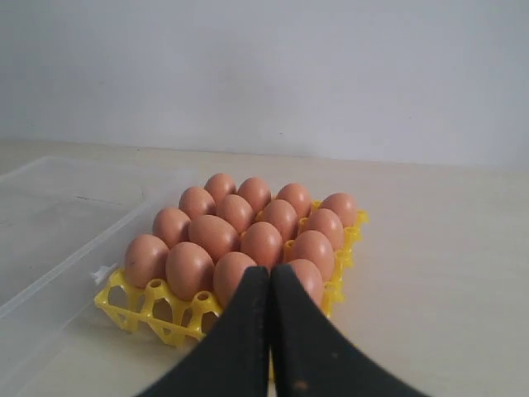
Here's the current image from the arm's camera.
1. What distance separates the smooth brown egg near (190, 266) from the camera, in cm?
35.1 cm
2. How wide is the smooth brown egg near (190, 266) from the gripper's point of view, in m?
0.041 m
